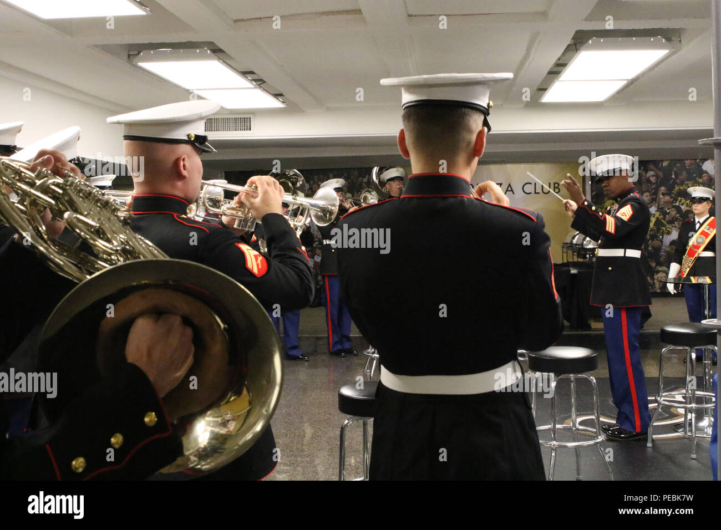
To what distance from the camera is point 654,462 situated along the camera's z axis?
344cm

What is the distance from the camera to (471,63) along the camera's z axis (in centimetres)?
613

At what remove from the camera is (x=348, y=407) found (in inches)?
96.0

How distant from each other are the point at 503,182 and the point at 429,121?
33.8ft

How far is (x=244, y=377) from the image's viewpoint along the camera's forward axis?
3.01 feet

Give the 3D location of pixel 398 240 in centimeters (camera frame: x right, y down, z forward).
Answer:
(9, -6, 136)

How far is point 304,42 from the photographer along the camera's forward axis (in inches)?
211

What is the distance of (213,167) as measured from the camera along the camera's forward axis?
10.7m

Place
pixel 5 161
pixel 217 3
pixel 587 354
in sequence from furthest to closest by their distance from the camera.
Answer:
pixel 217 3 → pixel 587 354 → pixel 5 161

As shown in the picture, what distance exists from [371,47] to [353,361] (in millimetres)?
3258

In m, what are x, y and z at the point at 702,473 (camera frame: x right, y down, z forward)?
(1.90, 1.16, 3.28)

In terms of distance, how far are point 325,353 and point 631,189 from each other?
4.03 metres

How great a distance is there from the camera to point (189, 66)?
5.89 meters

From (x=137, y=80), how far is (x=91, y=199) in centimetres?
626

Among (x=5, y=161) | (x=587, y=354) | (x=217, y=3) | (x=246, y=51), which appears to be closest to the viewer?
(x=5, y=161)

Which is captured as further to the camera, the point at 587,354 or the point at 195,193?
the point at 587,354

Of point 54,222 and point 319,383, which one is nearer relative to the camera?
point 54,222

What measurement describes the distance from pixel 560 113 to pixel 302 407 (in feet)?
19.7

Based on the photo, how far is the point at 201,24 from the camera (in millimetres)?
4684

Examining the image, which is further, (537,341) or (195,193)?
(195,193)

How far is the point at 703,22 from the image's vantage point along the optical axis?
4.79 m

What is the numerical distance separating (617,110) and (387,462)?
827cm

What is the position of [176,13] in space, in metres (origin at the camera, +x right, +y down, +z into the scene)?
(-1.39, -1.90, 4.45)
